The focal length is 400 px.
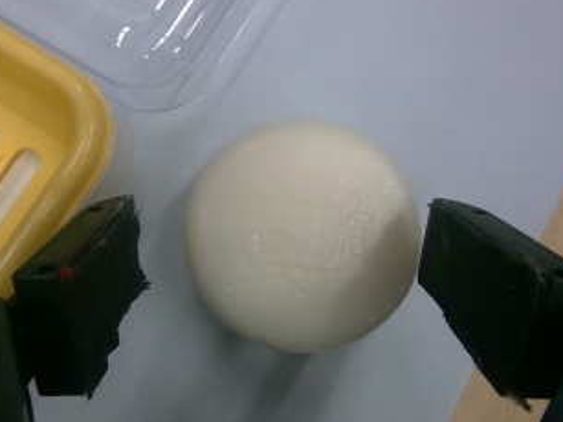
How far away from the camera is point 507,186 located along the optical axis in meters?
0.149

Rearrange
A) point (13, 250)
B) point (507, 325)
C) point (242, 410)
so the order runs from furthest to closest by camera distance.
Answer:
point (242, 410) → point (13, 250) → point (507, 325)

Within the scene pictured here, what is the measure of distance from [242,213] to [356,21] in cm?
9.5

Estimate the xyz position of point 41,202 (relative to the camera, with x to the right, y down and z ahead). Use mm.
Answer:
(-62, -2, 97)

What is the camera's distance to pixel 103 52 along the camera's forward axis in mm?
141

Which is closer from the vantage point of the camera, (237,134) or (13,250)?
(13,250)

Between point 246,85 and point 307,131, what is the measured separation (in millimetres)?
47

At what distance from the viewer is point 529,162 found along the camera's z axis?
151 mm

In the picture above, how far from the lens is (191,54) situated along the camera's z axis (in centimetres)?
14.4

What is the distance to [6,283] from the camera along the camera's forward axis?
0.093 meters

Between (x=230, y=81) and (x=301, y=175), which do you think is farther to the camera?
(x=230, y=81)

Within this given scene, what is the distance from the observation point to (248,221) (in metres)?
0.104

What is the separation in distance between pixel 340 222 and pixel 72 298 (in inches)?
2.62

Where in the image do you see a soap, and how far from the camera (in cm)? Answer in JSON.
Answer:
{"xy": [303, 237], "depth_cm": 10.4}

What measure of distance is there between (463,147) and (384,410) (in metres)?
0.096

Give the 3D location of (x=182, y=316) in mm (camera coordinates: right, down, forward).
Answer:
(-34, 36, 134)

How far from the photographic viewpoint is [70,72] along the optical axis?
4.07 inches

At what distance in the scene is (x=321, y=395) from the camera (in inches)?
5.34
